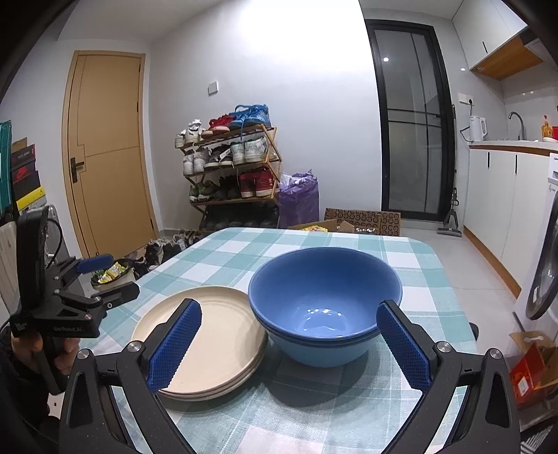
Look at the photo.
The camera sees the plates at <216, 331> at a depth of 27.1 centimeters.
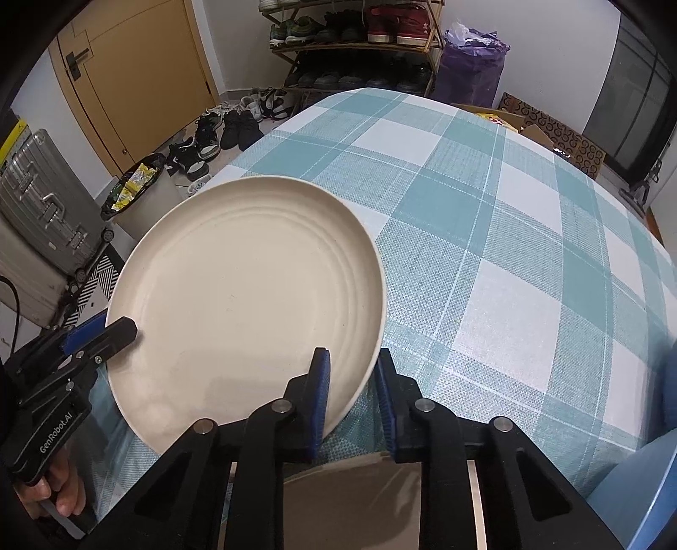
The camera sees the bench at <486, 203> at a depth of 19.4 centimeters.
